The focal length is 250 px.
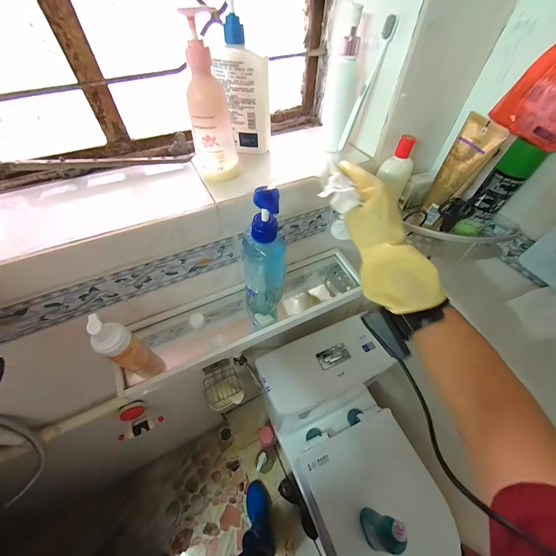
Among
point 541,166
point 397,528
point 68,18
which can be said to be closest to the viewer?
point 68,18

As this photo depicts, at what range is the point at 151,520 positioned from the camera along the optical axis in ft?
3.733

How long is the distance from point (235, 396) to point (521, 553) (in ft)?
2.443

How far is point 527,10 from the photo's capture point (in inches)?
14.00

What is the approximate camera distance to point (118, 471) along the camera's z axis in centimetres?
122.8

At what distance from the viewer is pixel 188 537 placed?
1101 mm

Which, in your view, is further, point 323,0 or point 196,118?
point 323,0

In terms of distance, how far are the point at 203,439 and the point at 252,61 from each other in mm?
1562

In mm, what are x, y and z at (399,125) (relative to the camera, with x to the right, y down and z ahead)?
(206, -259, 425)

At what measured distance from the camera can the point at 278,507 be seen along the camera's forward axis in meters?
1.065

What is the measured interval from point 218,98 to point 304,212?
0.723 feet

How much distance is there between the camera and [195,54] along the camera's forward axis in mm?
302

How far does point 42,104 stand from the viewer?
37.0 cm

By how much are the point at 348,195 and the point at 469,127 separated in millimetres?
228

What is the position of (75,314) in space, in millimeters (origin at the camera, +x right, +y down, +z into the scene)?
(-315, 57, 391)

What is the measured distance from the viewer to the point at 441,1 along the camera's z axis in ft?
1.021

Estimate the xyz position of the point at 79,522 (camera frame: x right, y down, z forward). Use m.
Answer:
(-0.890, 1.098, 1.123)

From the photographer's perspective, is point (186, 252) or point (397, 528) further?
point (397, 528)

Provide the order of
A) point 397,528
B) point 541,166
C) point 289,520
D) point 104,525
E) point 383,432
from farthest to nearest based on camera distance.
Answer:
point 104,525 > point 289,520 > point 383,432 > point 397,528 > point 541,166

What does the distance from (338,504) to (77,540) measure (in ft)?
3.966

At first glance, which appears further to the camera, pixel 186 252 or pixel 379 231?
pixel 186 252

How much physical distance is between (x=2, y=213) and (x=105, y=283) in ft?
0.575

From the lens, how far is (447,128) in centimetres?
48.9
